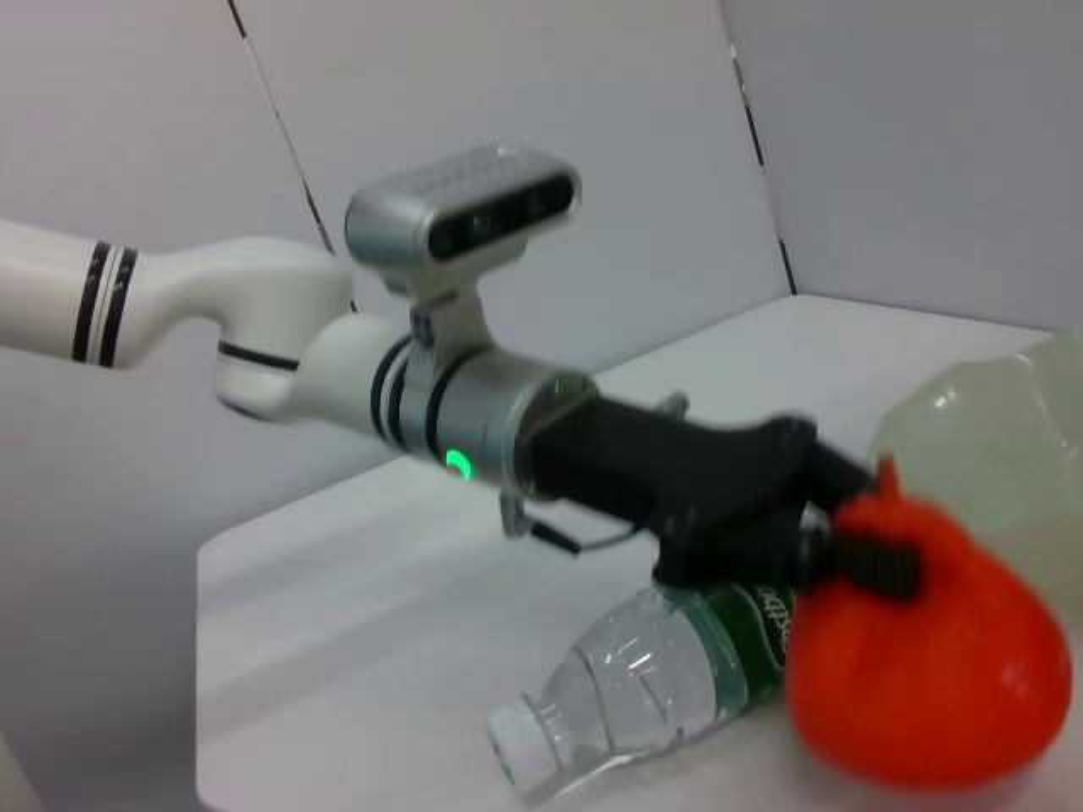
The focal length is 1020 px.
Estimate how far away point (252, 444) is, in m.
0.861
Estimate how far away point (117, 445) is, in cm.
82.4
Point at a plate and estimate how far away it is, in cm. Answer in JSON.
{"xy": [989, 422], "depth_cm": 52.6}
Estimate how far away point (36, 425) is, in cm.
80.1
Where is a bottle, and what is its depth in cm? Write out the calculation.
Pixel: (652, 675)
Opposite edges: (497, 750), (762, 618)
Size in the image = √((762 − 497)² + (750 − 618)²) = 296 px
Real size ≈ 11.4 cm
Distance from the camera = focal length × real size / size in the image = 1020 × 11.4 / 296 = 39.3 cm
